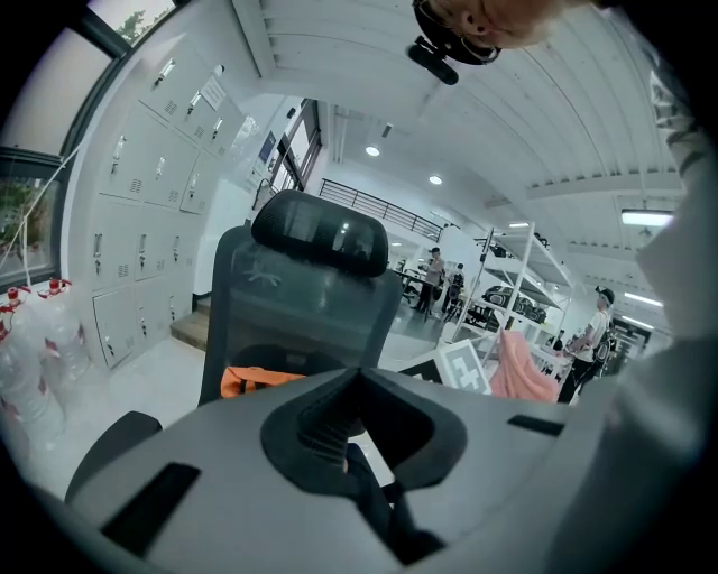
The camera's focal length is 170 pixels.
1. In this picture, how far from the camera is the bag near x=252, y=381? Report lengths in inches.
The bag near x=252, y=381 sits about 10.3 in away.
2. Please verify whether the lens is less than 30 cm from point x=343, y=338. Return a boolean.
false
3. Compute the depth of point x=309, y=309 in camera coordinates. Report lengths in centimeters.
Around 42.1 cm.
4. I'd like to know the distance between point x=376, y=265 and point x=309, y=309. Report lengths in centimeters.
About 21.1 cm, straight-line.
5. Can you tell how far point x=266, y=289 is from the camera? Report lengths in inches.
Point x=266, y=289 sits about 15.2 in away.
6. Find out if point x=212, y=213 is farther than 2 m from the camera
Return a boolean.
false
